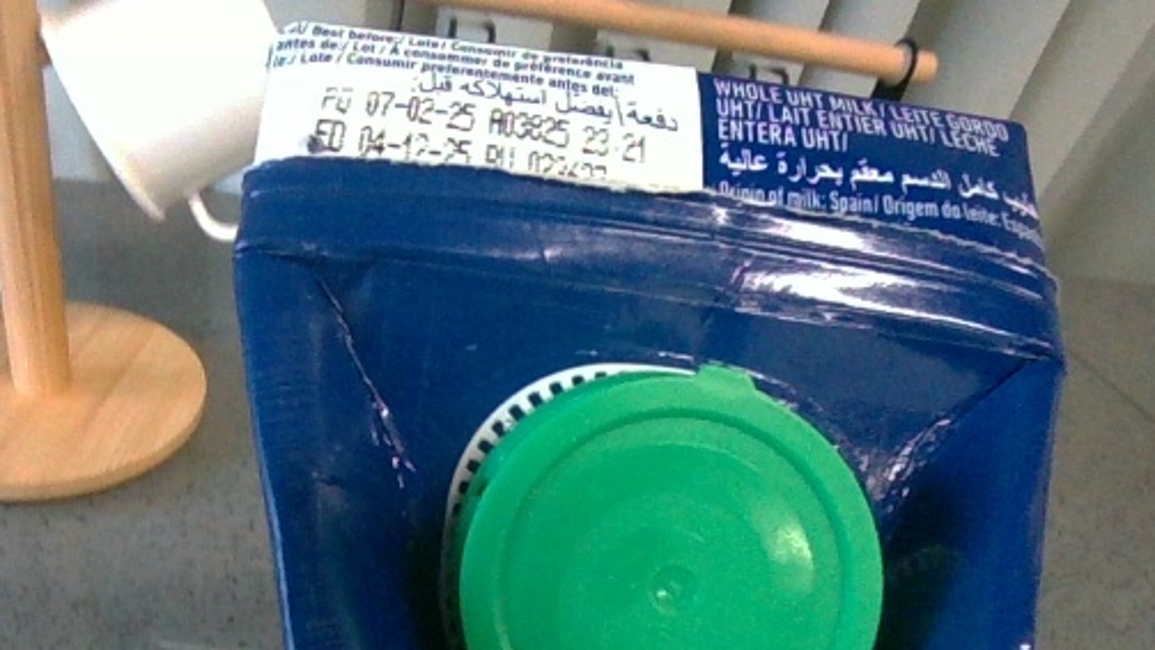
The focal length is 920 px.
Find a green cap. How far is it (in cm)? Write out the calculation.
Location: (669, 554)
Opposite edges: (465, 638), (880, 594)
Size in the image = sqrt((880 - 465)^2 + (638 - 594)^2) = 417 px
Actual size ≈ 3.2 cm
Depth = focal length * actual size / size in the image = 920 * 3.2 / 417 = 7.1 cm
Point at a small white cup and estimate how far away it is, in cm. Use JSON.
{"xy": [159, 60], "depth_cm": 28.3}
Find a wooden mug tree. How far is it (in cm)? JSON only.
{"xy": [30, 396], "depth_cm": 35.7}
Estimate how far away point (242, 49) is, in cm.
28.8
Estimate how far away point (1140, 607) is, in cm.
40.2
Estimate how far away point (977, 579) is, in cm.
7.3
